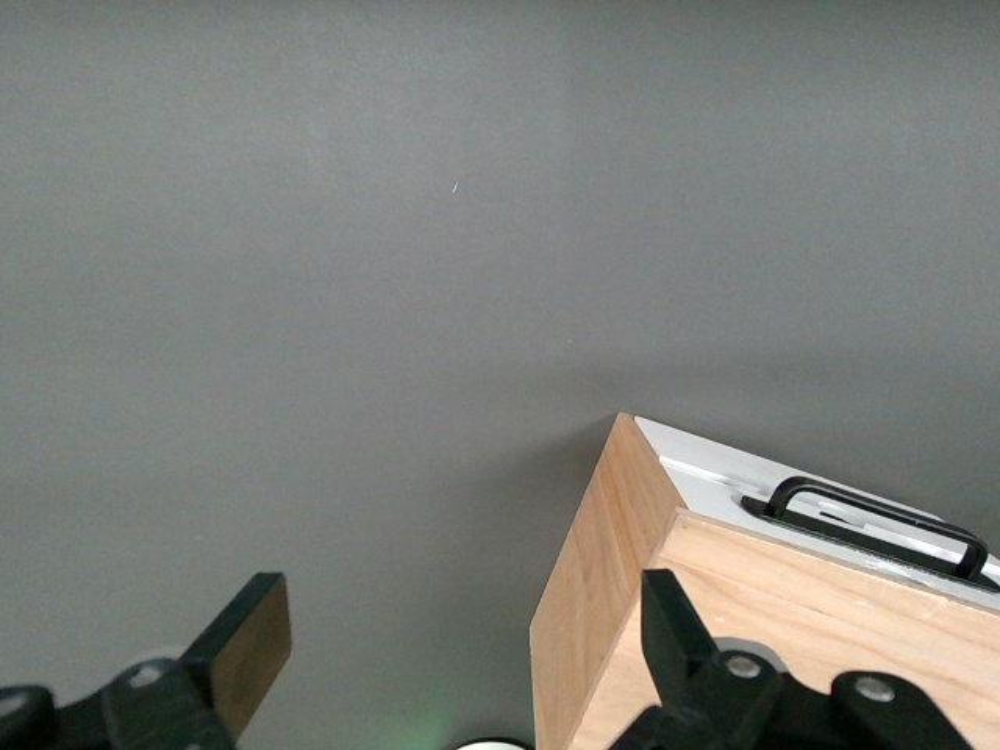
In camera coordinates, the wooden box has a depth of 39.6 cm.
